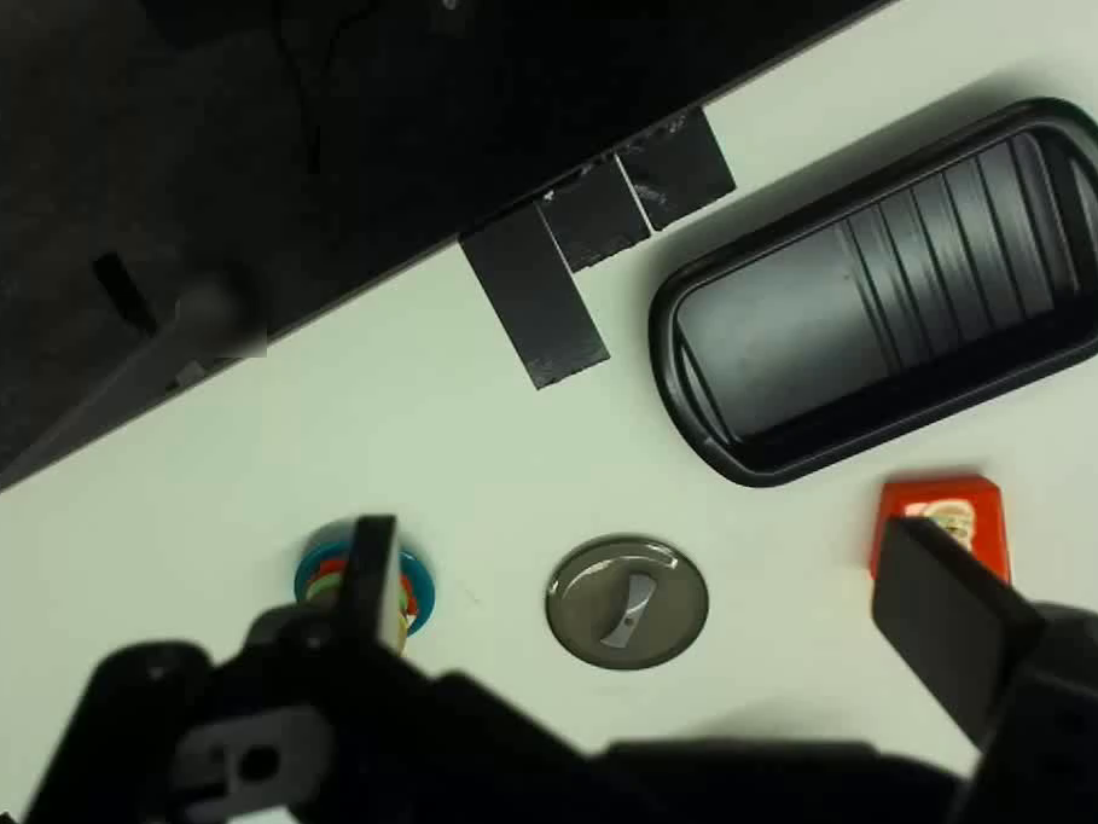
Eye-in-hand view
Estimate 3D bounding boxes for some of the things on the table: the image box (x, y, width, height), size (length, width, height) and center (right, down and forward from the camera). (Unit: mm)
1. gray pot lid: [546, 535, 163, 134], [108, 103, 16], [54, 137, 625] mm

